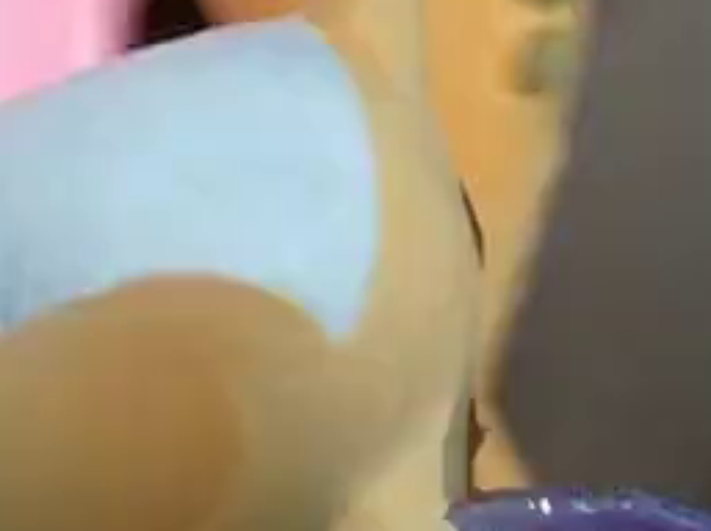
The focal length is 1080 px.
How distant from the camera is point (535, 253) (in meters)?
0.461

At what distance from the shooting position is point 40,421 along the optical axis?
4.25 inches

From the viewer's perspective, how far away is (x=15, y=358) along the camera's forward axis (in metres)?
0.114

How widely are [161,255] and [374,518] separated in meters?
0.050

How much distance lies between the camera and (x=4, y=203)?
142 millimetres

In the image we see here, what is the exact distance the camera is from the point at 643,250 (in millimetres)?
469

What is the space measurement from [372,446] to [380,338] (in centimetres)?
1.4

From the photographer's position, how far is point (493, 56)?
0.953ft

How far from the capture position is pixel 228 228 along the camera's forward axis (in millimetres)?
134

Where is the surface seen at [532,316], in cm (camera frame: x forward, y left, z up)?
(47.7, -7.6, -2.2)

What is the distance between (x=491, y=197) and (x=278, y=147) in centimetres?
18.2

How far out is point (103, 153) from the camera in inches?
5.59

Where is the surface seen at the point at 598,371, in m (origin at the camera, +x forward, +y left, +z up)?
(0.499, -0.109, -0.047)

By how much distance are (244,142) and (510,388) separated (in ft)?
1.213

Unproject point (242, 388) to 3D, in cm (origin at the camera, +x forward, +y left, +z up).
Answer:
(11.8, 1.3, -1.3)

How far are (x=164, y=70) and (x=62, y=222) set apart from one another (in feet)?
0.103

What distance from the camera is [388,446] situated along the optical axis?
142 mm
